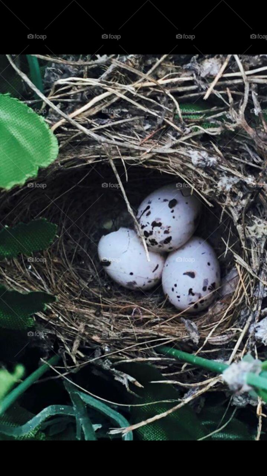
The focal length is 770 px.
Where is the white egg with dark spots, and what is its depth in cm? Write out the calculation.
Pixel: (191, 275)
Edge pixels: (186, 311), (198, 237)
Size in pixels = √((198 − 186)² + (311 − 237)²) = 75 px
Actual size ≈ 1.9 cm
Depth = focal length × actual size / size in pixels = 770 × 1.9 / 75 = 19.5 cm
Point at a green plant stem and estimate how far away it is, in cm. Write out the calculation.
Pixel: (194, 360)
Edge pixels: (158, 348), (225, 369)
Size in pixels = √((225 − 158)² + (369 − 348)²) = 70 px
Actual size ≈ 1.6 cm
Depth = focal length × actual size / size in pixels = 770 × 1.6 / 70 = 17.6 cm
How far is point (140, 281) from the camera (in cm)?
19.9
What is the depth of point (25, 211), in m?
0.194
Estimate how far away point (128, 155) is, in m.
0.186
